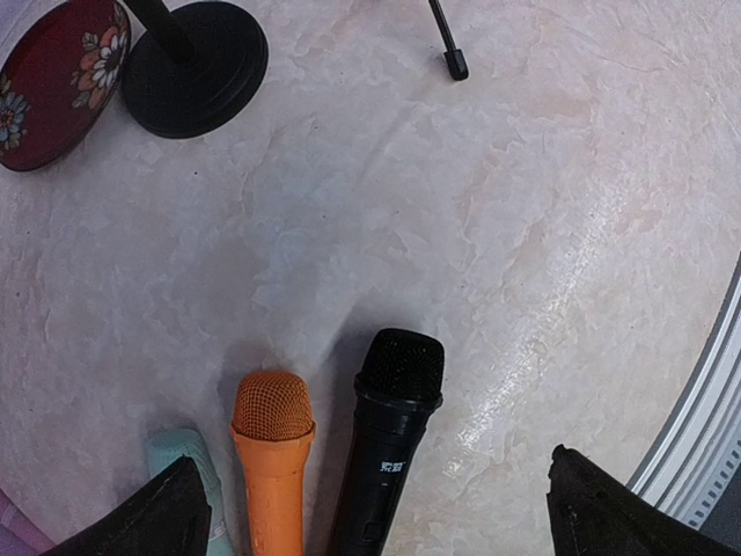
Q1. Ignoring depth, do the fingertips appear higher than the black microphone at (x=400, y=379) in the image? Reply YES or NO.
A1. NO

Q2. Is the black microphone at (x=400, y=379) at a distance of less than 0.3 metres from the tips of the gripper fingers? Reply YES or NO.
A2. YES

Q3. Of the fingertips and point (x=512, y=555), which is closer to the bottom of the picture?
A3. point (x=512, y=555)

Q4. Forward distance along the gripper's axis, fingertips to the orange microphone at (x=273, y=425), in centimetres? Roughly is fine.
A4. 9 centimetres

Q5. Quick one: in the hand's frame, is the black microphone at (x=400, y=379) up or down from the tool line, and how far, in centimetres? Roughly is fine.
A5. 5 centimetres down

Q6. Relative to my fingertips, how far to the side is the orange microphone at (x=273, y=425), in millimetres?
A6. 52 millimetres left

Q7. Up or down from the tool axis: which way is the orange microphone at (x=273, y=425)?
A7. down

